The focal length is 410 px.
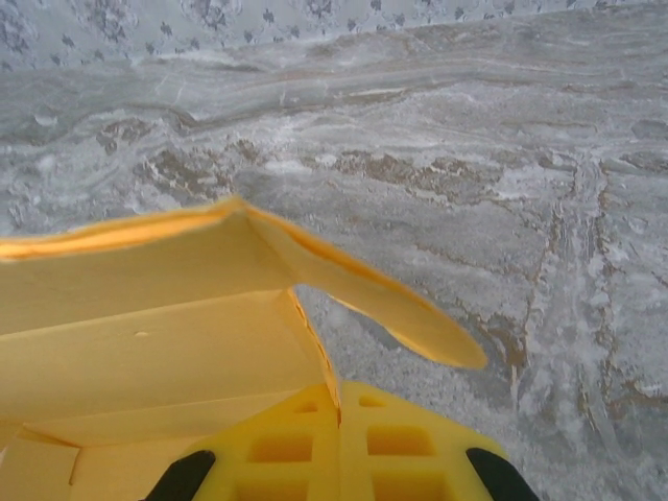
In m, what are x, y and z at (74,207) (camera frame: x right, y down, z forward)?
(-0.205, -0.034, 0.317)

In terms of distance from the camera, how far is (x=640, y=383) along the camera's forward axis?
19.8 centimetres

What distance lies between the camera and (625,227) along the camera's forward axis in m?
0.25

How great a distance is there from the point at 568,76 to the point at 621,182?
126 millimetres

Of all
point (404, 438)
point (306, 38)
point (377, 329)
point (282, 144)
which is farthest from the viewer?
point (306, 38)

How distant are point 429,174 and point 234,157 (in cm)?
15.6

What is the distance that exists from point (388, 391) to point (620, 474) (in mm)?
106

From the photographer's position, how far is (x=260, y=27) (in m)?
0.45

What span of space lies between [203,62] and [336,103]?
17.1 cm

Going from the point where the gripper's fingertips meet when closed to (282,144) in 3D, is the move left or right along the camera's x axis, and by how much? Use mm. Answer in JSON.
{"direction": "left", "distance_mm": 44}

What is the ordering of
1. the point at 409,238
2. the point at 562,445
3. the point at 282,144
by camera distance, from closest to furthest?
the point at 562,445 < the point at 409,238 < the point at 282,144

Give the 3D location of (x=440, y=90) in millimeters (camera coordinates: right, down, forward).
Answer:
(92, -140, 353)

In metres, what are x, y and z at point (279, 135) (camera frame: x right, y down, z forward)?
(-0.047, -0.097, 0.340)

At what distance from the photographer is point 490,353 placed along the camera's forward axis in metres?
0.21

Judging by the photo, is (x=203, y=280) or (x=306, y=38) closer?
(x=203, y=280)

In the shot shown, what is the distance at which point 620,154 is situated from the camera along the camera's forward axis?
0.939 ft

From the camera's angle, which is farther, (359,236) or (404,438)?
(359,236)

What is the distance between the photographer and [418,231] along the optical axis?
26.7cm

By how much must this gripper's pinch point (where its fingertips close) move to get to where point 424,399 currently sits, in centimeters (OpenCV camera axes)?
(4.4, 3.9, 11.2)

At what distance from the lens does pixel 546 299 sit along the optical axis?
0.23 meters

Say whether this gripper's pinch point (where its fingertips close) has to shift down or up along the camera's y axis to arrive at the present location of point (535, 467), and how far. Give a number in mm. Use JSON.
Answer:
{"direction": "down", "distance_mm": 62}

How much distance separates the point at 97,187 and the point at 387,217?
0.774 feet

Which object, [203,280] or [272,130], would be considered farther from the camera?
[272,130]

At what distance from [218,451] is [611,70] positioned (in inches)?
16.52

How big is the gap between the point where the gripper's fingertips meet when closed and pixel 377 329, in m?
0.14

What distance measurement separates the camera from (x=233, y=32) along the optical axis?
0.45 m

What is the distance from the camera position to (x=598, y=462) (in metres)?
0.18
